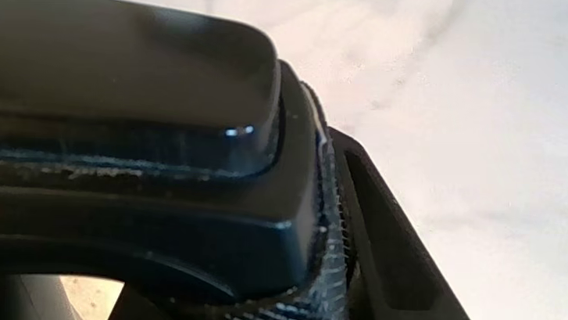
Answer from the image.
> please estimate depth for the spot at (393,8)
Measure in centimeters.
roughly 21.7 cm
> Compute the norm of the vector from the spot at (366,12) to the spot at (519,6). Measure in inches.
roughly 2.5 in
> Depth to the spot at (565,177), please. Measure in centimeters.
roughly 20.2 cm
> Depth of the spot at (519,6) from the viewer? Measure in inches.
roughly 7.2 in
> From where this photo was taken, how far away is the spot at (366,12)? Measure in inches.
roughly 8.9 in
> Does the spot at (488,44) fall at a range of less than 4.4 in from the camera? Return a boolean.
false
